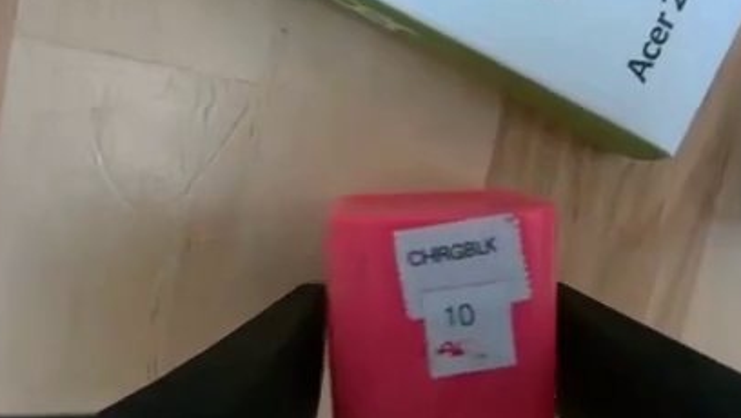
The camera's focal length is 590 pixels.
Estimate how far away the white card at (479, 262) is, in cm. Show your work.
True size ≈ 1.6 cm
Edges: (401, 275), (522, 255)
Apparent size = √((522 − 401)² + (275 − 255)²) = 123 px
Distance from the camera = focal length × true size ÷ apparent size = 590 × 1.6 ÷ 123 = 7.7 cm
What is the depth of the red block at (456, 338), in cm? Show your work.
True size ≈ 3.1 cm
Edges: (329, 342), (554, 336)
Apparent size = √((554 − 329)² + (342 − 336)²) = 225 px
Distance from the camera = focal length × true size ÷ apparent size = 590 × 3.1 ÷ 225 = 8.1 cm
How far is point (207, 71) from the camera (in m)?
0.102
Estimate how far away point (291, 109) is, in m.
0.104
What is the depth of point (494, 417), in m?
0.080
